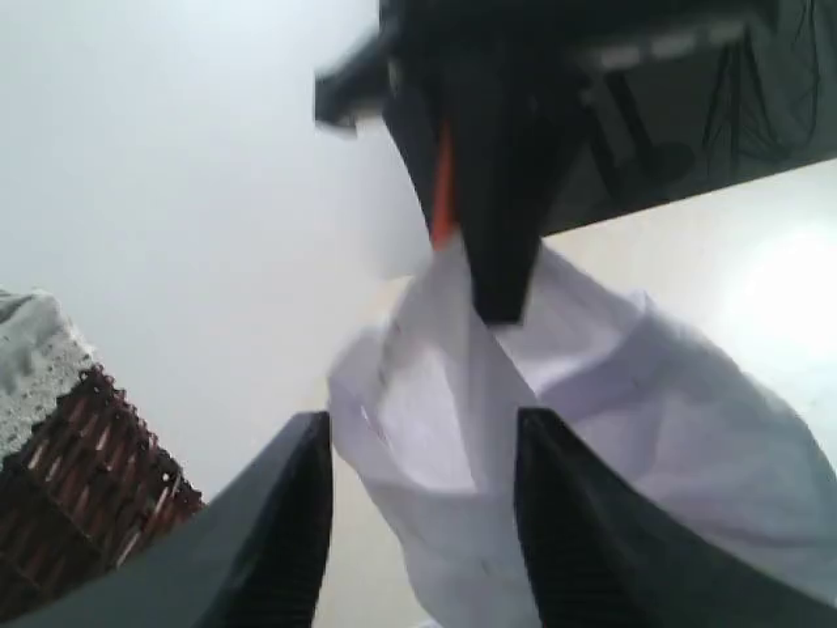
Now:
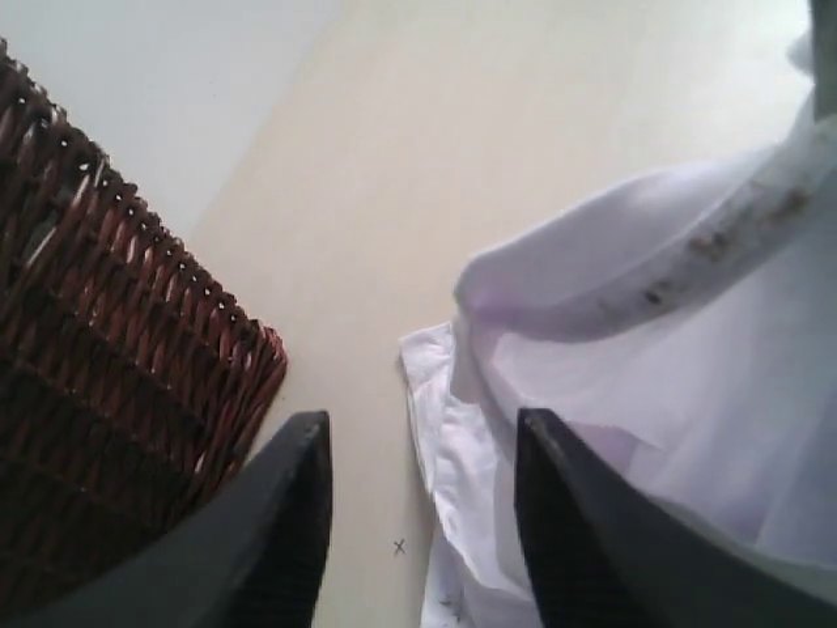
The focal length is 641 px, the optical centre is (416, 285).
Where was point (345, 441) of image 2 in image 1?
out of view
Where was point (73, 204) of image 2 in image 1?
[155, 513]
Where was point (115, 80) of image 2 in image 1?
[184, 388]
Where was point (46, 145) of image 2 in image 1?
[142, 466]
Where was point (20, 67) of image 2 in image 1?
[133, 409]
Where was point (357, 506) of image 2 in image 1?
out of view
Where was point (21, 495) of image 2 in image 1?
out of view
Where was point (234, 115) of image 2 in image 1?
[276, 407]
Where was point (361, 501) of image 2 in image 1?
out of view
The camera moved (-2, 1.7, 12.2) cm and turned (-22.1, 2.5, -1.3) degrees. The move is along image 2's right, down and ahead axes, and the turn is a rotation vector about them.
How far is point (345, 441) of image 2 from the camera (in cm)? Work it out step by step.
In image 1: out of view, so can't triangulate
Depth by eye ≈ 43.5 cm
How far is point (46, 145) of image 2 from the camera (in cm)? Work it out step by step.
In image 1: (142, 466)
Lens distortion: small
Corrected for the turn = (142, 466) rotated by (22.1, -2.5, 1.3) degrees = (116, 208)
Shift in x = 116 − 46 = 70 px
Pixels from centre = 116 − 416 = -300 px
Depth = (focal length × move right − pixels from centre × move ahead) / shift = (641 × (-2) − (-300) × 12.2) / 70 = (-1282 − (-3660)) / 70 = 2378 / 70 = 34.0 cm
